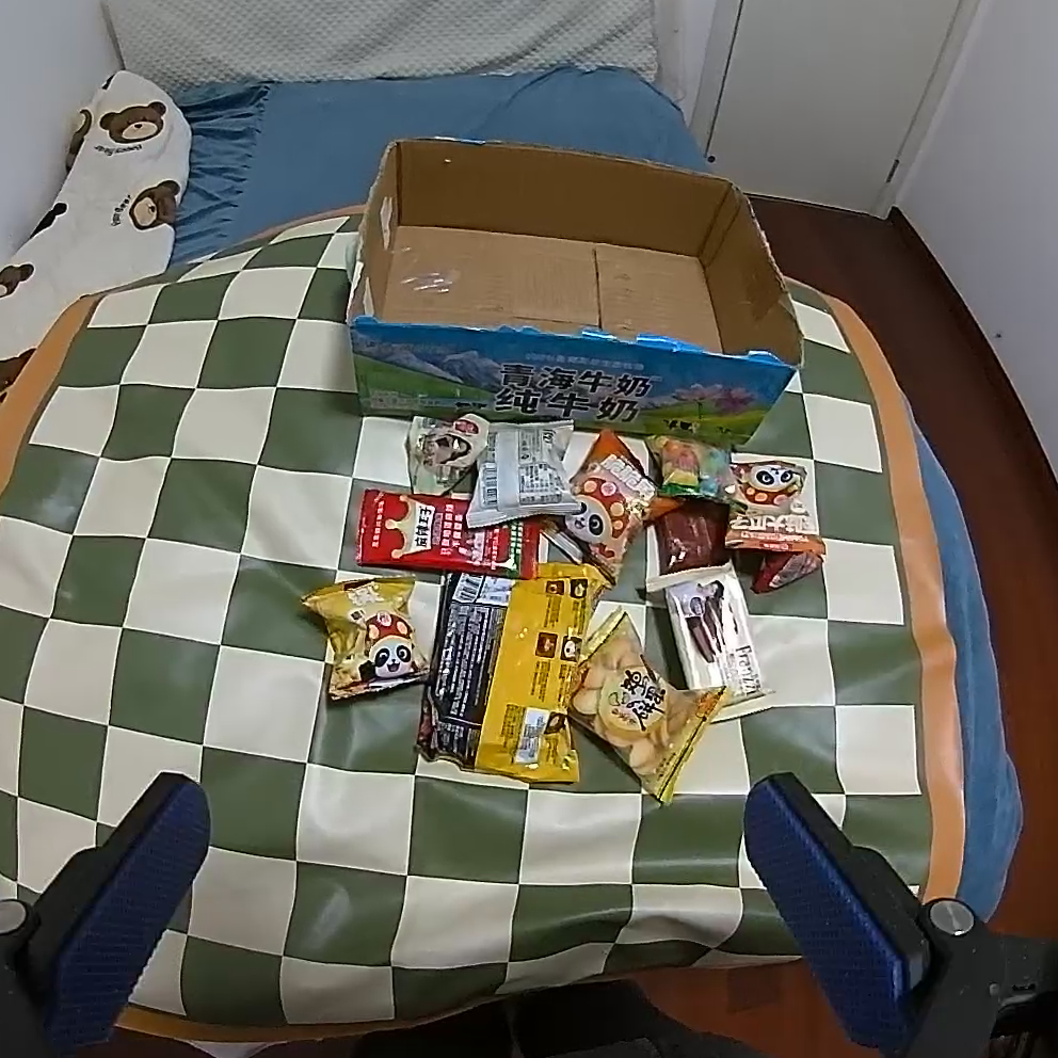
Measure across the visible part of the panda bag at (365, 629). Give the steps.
Actual size ~ 8.0 cm
Endpoints: (357, 579), (376, 693)
Size in pixels = sqrt((376 - 357)**2 + (693 - 579)**2) = 116 px
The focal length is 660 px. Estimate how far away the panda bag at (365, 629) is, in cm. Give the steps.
Depth = focal length * actual size / size in pixels = 660 * 8.0 / 116 = 45.5 cm
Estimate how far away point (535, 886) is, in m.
0.398
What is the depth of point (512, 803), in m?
0.418
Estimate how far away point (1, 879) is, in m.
0.378
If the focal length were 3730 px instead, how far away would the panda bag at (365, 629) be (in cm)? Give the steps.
Depth = focal length * actual size / size in pixels = 3730 * 8.0 / 116 = 257.2 cm
